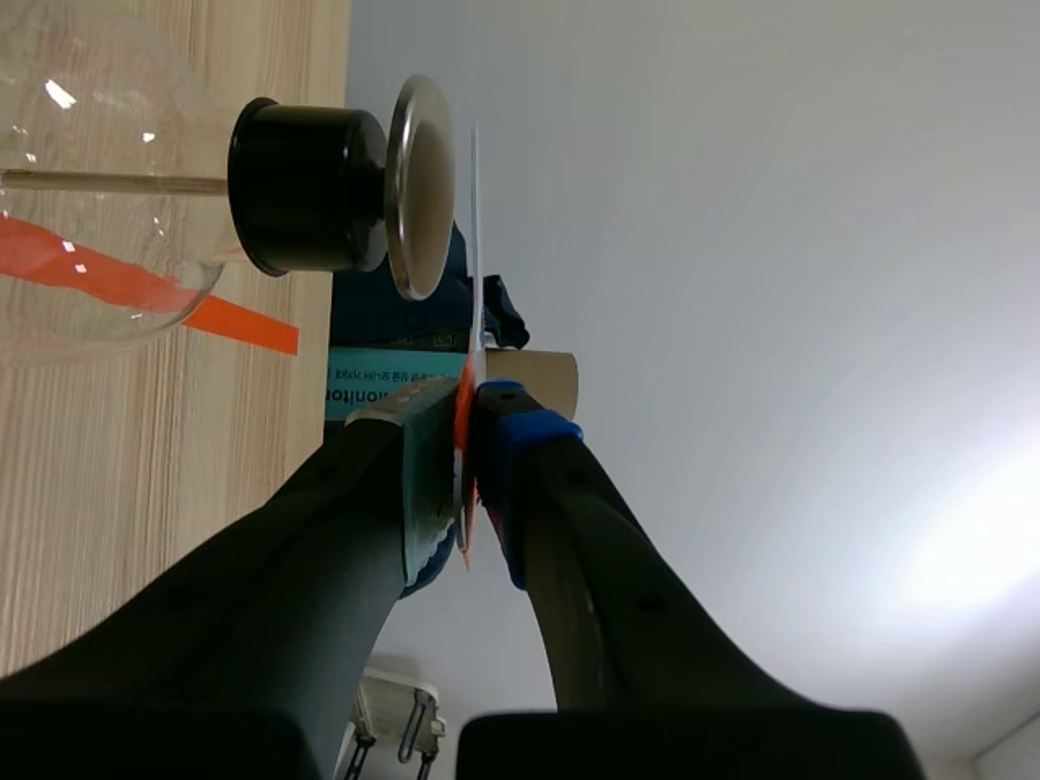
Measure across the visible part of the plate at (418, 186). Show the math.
True size ≈ 4.7 cm
Edge pixels: (419, 75), (419, 299)
Apparent size = 299 - 75 = 224 px
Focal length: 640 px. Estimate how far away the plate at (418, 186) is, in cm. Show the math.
Depth = focal length × true size / apparent size = 640 × 4.7 / 224 = 13.4 cm
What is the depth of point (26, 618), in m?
0.224
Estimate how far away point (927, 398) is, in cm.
114.1
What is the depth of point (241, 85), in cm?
35.5
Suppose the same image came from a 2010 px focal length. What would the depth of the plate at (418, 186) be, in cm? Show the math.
Depth = focal length × true size / apparent size = 2010 × 4.7 / 224 = 42.2 cm
